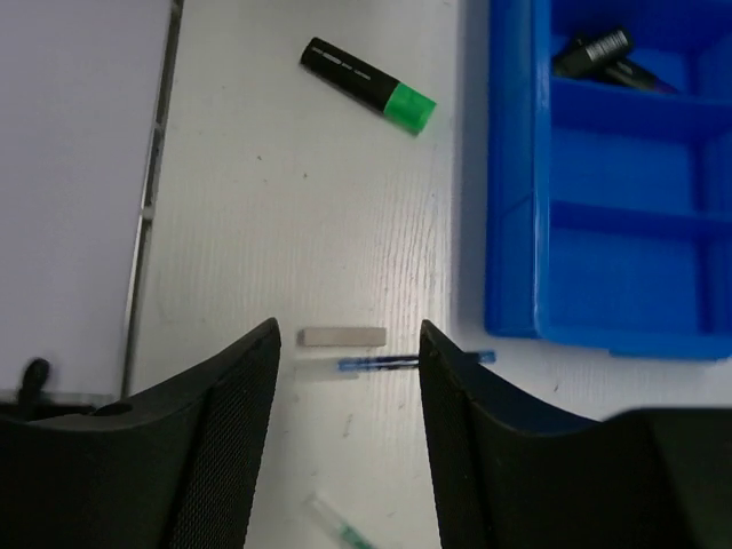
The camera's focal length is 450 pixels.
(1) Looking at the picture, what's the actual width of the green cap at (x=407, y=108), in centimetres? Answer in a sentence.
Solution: The estimated width of the green cap at (x=407, y=108) is 3.1 centimetres.
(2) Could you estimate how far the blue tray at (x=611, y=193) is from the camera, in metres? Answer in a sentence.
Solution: Relative to the camera, the blue tray at (x=611, y=193) sits at a depth of 0.349 metres.
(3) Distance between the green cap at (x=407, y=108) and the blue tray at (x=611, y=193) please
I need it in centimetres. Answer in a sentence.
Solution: The straight-line distance between the green cap at (x=407, y=108) and the blue tray at (x=611, y=193) is 17.4 centimetres.
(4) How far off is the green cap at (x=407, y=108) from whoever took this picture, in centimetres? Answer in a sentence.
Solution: The distance from the camera to the green cap at (x=407, y=108) is 32.8 centimetres.
